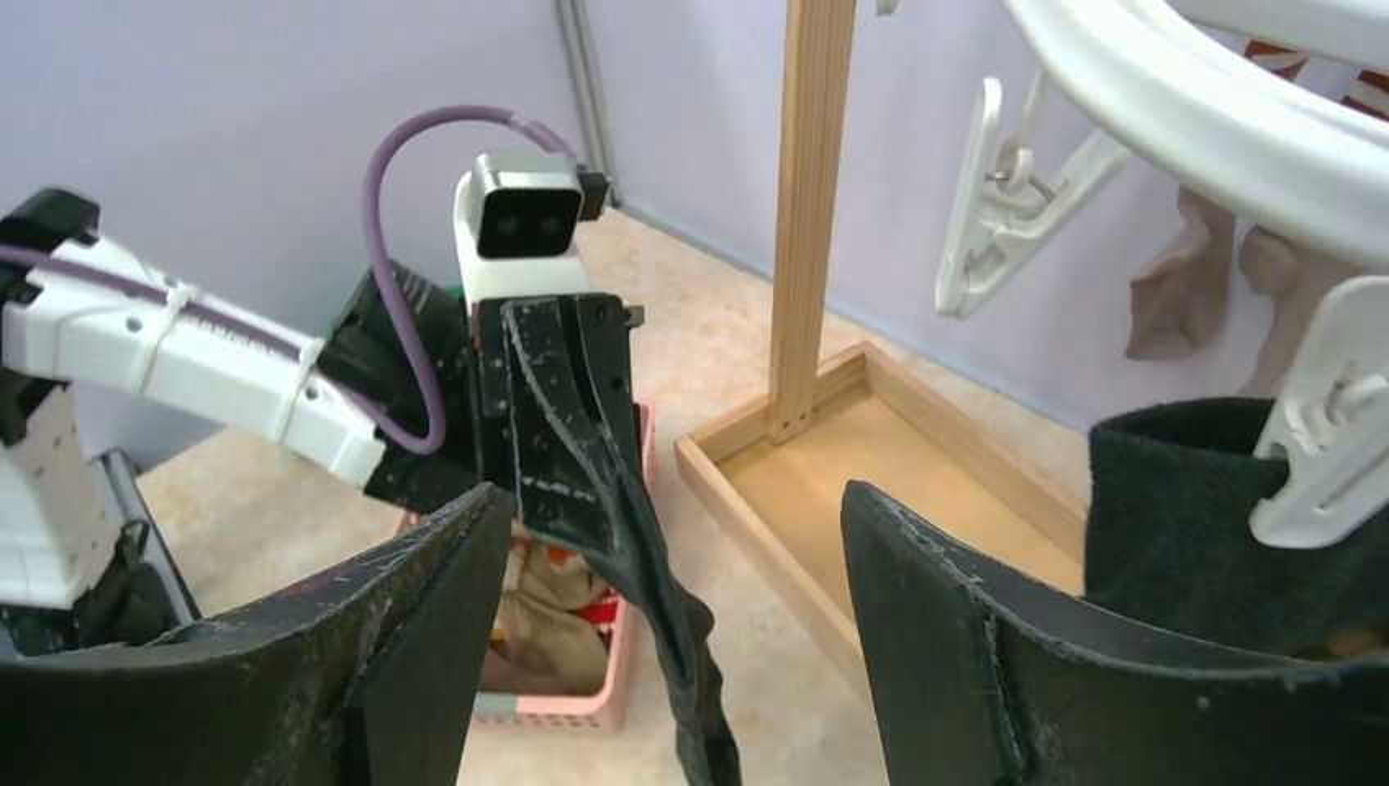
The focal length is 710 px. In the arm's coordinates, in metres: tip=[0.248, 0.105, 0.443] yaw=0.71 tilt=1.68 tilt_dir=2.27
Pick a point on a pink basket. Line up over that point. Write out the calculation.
Pink basket: pixel (595, 713)
Going straight down, the gripper lands at: (716, 741)
Offset right in the image ≈ -0.094 m
Offset up in the image ≈ 0.108 m
Image right, in the arm's axes = (cos(yaw), sin(yaw)) = (cos(0.71), sin(0.71)) = (0.758, 0.652)
Image up, in the arm's axes = (-sin(yaw), cos(yaw)) = (-0.652, 0.758)
Move = offset right · image right + offset up · image up = -0.094 · (0.758, 0.652) + 0.108 · (-0.652, 0.758) = (-0.142, 0.021) m
Target = tip + move = (0.248, 0.105) + (-0.142, 0.021) = (0.106, 0.126) m
Distance to move = √((-0.142)² + 0.021²) = 0.144 m
Lined up before the move (within 0.02 m)? 0.144 ≥ 0.02, so no
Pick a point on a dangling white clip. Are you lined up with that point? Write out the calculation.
Dangling white clip: pixel (1329, 421)
Going straight down, the gripper lands at: (716, 741)
Offset right in the image ≈ 0.122 m
Offset up in the image ≈ -0.004 m
Image right, in the arm's axes = (cos(yaw), sin(yaw)) = (cos(0.71), sin(0.71)) = (0.758, 0.652)
Image up, in the arm's axes = (-sin(yaw), cos(yaw)) = (-0.652, 0.758)
Move = offset right · image right + offset up · image up = 0.122 · (0.758, 0.652) + (-0.004) · (-0.652, 0.758) = (0.095, 0.077) m
Target = tip + move = (0.248, 0.105) + (0.095, 0.077) = (0.343, 0.182) m
Distance to move = √(0.095² + 0.077²) = 0.122 m
Lined up (within 0.02 m)? 0.122 ≥ 0.02, so no
